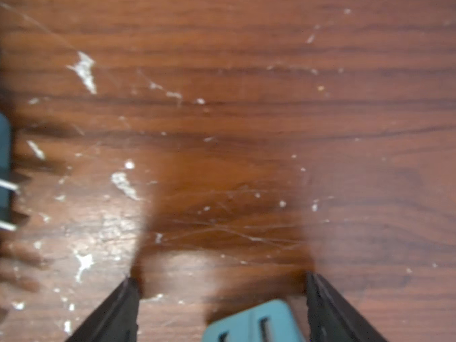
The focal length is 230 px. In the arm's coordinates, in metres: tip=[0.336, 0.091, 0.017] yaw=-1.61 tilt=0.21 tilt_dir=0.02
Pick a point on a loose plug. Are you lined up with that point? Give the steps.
Loose plug: pixel (256, 332)
Spot straight below the gripper: (213, 284)
Error right in the picture ≈ 0.017 m
Error up in the picture ≈ -0.011 m
Picture right, in the arm's axes = (cos(yaw), sin(yaw)) = (cos(-1.61), sin(-1.61)) = (-0.039, -0.999)
Picture up, in the arm's axes = (-sin(yaw), cos(yaw)) = (0.999, -0.039)
Move = error right × picture right + error up × picture up = 0.017 × (-0.039, -0.999) + (-0.011) × (0.999, -0.039) = (-0.012, -0.017) m
New position = tip + move = (0.336, 0.091) + (-0.012, -0.017) = (0.324, 0.074) m
Distance to move = √((-0.012)² + (-0.017)²) = 0.021 m
Lined up (within 0.02 m)? 0.021 ≥ 0.02, so no
